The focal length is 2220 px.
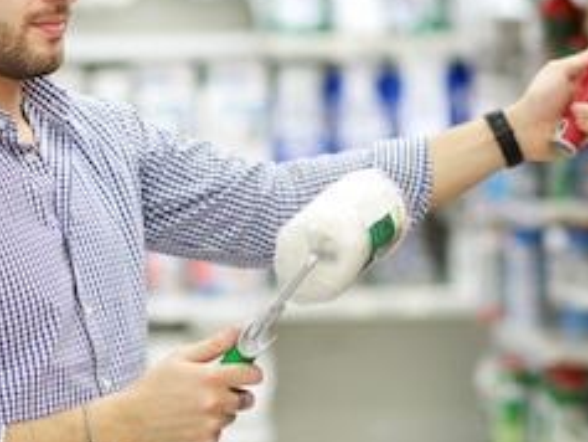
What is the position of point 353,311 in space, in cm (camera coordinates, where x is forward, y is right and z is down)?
(600, 16, 24)

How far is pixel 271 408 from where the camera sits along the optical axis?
648cm

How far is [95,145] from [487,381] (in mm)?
3200

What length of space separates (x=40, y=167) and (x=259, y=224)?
372mm

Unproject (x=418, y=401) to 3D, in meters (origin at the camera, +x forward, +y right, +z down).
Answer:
(6.49, 0.36, 0.53)

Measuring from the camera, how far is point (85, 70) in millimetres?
6123

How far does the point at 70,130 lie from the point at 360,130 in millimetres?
3475

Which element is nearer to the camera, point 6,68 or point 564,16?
point 6,68

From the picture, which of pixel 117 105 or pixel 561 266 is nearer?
pixel 117 105

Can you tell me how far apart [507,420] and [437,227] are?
104 cm

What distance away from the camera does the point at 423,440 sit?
649cm

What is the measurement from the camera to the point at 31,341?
2.38 metres

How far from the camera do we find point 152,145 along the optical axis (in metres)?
2.76

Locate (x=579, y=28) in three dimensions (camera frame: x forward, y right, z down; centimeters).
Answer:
(469, 60, -41)

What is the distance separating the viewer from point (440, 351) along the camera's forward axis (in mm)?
6487

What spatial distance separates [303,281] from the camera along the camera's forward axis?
7.16ft

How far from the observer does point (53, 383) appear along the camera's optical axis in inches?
94.0

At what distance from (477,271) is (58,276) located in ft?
12.1

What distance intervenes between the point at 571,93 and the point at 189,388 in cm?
75

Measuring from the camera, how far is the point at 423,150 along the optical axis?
109 inches

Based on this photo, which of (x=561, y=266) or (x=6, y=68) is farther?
(x=561, y=266)
